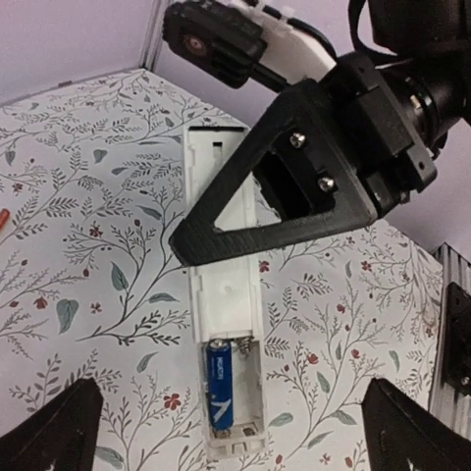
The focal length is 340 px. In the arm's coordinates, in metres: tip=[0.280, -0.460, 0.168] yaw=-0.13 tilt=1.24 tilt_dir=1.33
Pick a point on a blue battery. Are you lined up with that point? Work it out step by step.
Blue battery: at (219, 348)
Going straight down, the gripper lands at: (155, 455)
Offset right in the image: about 0.002 m
Offset up in the image: about 0.029 m
Image right, in the arm's axes = (cos(yaw), sin(yaw)) = (cos(-0.13), sin(-0.13)) = (0.992, -0.130)
Image up, in the arm's axes = (-sin(yaw), cos(yaw)) = (0.130, 0.992)
Move = offset right * image right + offset up * image up = 0.002 * (0.992, -0.130) + 0.029 * (0.130, 0.992) = (0.006, 0.029) m
Target = tip + move = (0.280, -0.460) + (0.006, 0.029) = (0.286, -0.431) m
Distance to move = sqrt(0.006^2 + 0.029^2) = 0.030 m
Lined up (within 0.02 m)? 0.030 >= 0.02, so no
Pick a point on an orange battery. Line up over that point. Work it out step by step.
Orange battery: at (1, 220)
Going straight down, the gripper lands at: (155, 455)
Offset right in the image: about -0.188 m
Offset up in the image: about 0.176 m
Image right, in the arm's axes = (cos(yaw), sin(yaw)) = (cos(-0.13), sin(-0.13)) = (0.992, -0.130)
Image up, in the arm's axes = (-sin(yaw), cos(yaw)) = (0.130, 0.992)
Move = offset right * image right + offset up * image up = -0.188 * (0.992, -0.130) + 0.176 * (0.130, 0.992) = (-0.164, 0.199) m
Target = tip + move = (0.280, -0.460) + (-0.164, 0.199) = (0.116, -0.261) m
Distance to move = sqrt((-0.164)^2 + 0.199^2) = 0.258 m
Already lined up (within 0.02 m)? 0.258 >= 0.02, so no
